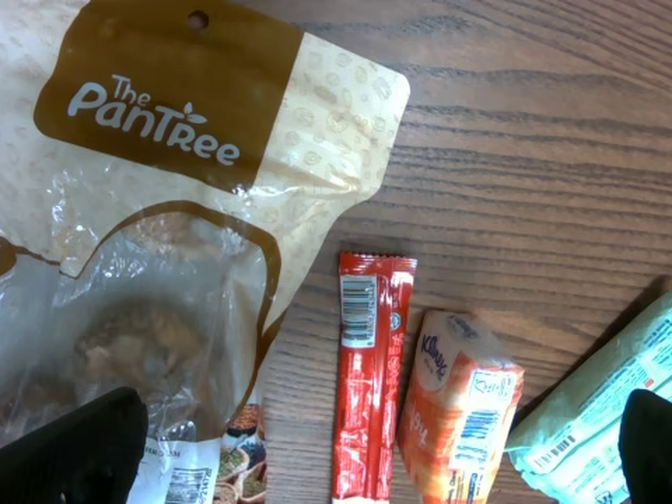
Which way is the teal packet at pixel (667,357) from the gripper, left or right? right
Tell me how much farther the gripper must advance to line up with the red stick pack at pixel (374,275). (in centimetres) 10.1
Would the teal packet at pixel (667,357) remain out ahead of the end effector after it moves 7.1 centimetres forward? Yes.
